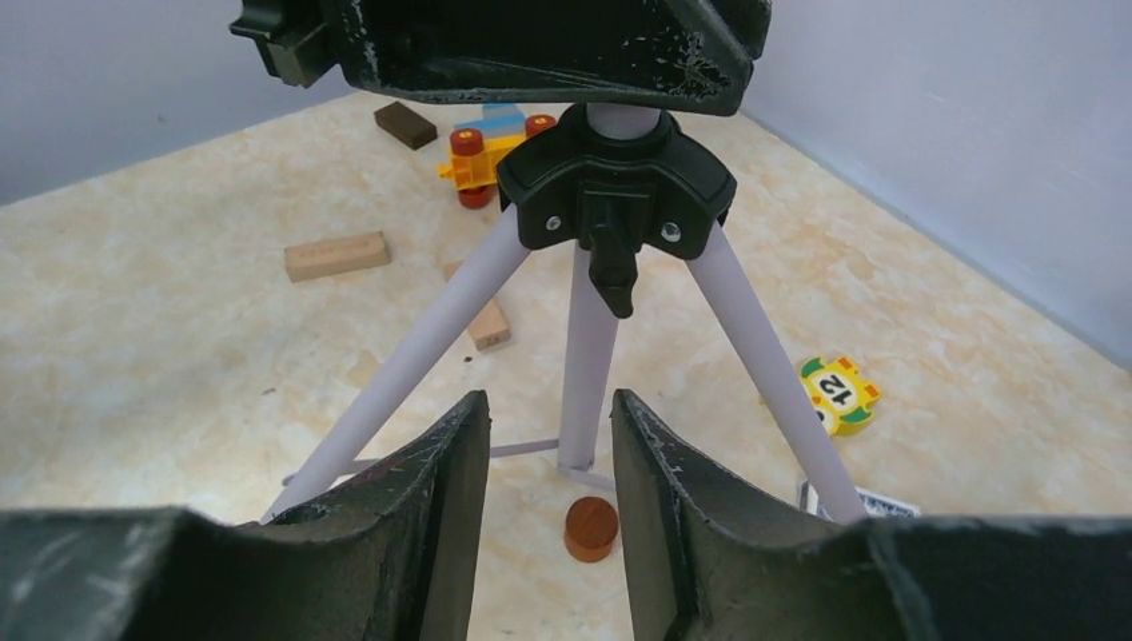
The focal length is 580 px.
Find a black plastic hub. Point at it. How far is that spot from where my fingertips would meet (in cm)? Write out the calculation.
Where the fingertips would meet: at (551, 404), depth ≈ 14.9 cm
Black plastic hub: at (618, 188), depth ≈ 14.4 cm
Ahead = object depth − fingertip depth = 14.4 − 14.9 = -0.5 cm
Right of the fingertips ≈ 1.7 cm
Down from the fingertips ≈ -5.4 cm
Total distance = √(ahead² + right² + down²) = √((-0.5)² + 1.7² + (-5.4)²) = 5.7 cm
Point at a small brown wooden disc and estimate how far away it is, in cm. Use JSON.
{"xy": [593, 526], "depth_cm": 31.3}
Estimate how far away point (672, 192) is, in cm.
14.4
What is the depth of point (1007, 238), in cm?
48.9
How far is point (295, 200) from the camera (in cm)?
49.6
